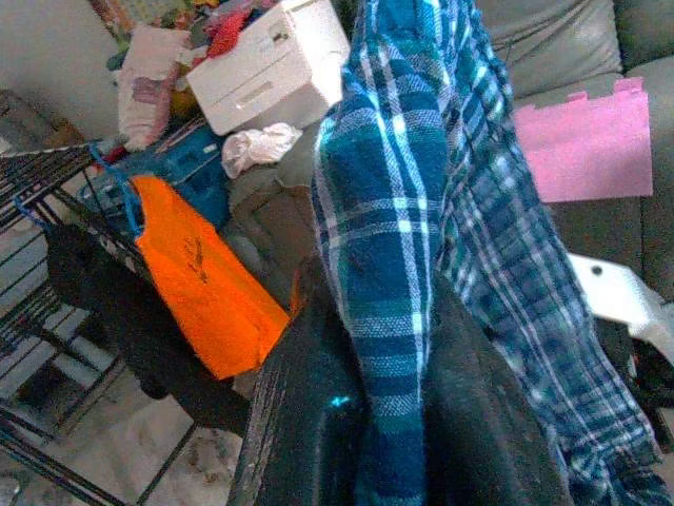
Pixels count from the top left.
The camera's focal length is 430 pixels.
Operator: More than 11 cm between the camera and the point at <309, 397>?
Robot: No
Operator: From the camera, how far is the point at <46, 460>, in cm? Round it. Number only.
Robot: 101
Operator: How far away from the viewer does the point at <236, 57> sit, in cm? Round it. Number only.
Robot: 108
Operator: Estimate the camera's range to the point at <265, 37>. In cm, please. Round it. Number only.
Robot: 103
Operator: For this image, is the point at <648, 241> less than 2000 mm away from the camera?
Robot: Yes
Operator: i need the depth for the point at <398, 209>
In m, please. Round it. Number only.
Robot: 0.06
